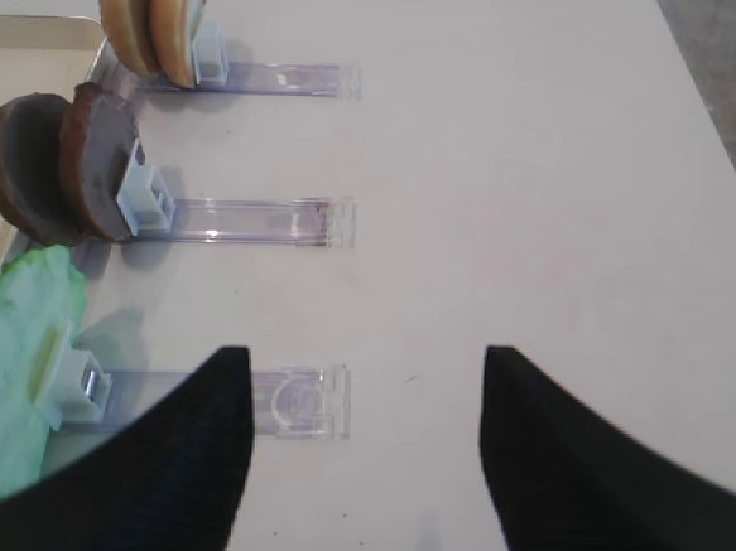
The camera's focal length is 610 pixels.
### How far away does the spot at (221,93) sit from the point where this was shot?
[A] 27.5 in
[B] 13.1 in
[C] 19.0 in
[C]

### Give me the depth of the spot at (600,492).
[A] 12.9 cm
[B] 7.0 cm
[B]

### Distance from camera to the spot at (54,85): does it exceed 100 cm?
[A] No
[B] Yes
[A]

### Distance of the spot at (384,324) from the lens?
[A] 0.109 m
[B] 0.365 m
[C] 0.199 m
[B]

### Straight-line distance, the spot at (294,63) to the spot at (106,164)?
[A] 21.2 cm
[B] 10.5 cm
[A]

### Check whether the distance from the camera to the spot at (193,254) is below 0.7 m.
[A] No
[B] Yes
[B]

